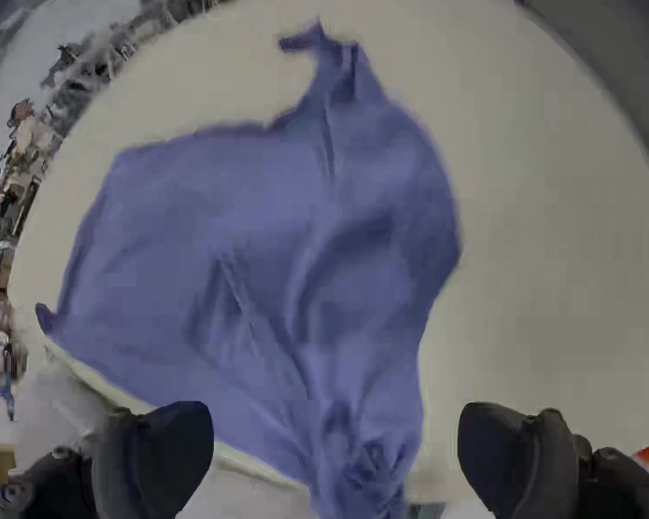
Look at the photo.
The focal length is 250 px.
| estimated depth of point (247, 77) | 36.5 centimeters |
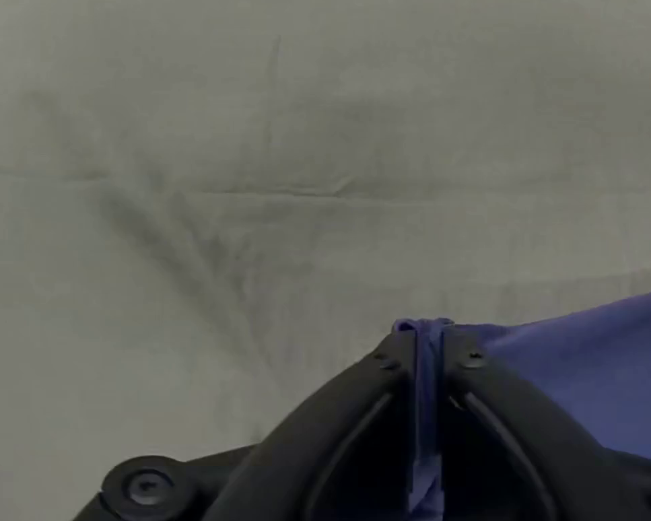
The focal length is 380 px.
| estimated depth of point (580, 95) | 19.3 centimeters |
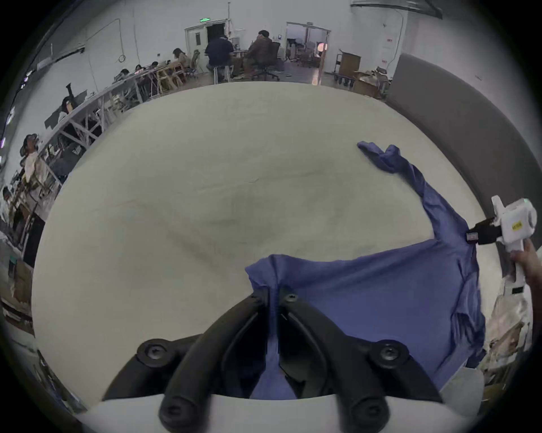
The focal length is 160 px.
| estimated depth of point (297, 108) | 48.8 centimeters |
